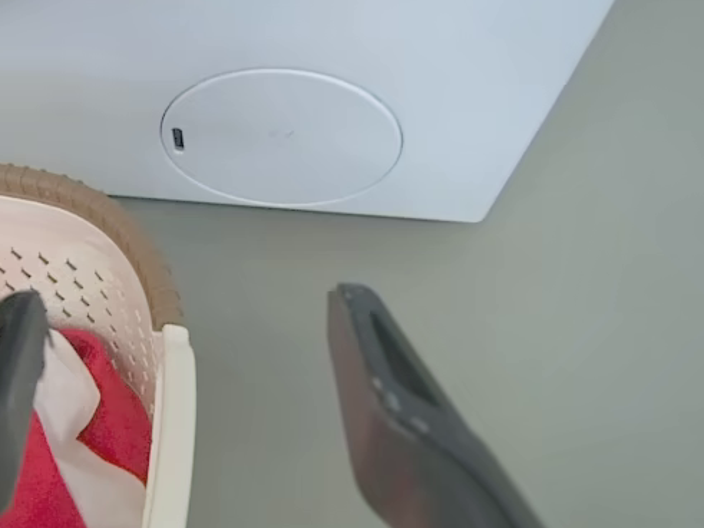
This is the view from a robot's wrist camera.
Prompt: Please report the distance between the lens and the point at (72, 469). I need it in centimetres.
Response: 26.0 centimetres

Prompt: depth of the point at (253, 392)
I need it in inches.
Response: 16.2 inches

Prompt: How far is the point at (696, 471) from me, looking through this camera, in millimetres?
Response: 432 millimetres

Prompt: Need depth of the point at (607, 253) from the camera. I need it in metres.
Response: 0.494 metres

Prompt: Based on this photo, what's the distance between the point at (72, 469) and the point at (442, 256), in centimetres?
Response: 28.4 centimetres

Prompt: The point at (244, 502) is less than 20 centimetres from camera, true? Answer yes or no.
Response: No

